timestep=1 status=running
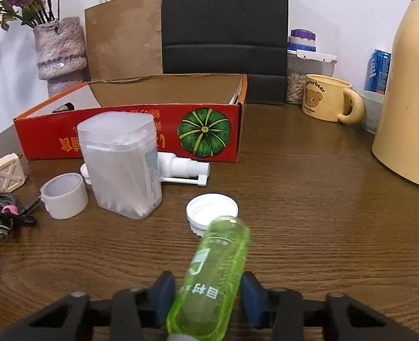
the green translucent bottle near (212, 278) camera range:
132 mm
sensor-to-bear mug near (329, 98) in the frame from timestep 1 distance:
450 mm
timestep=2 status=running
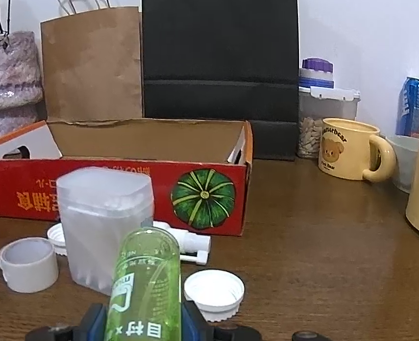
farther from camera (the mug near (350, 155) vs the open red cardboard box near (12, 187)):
The mug
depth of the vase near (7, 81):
586 mm
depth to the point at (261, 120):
597 mm
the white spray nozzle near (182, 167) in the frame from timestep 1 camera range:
264 mm
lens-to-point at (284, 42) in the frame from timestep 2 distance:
558 mm
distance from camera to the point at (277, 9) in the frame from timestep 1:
454 mm
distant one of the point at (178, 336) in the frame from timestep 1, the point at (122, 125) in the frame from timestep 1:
The point at (122, 125) in the frame from timestep 1
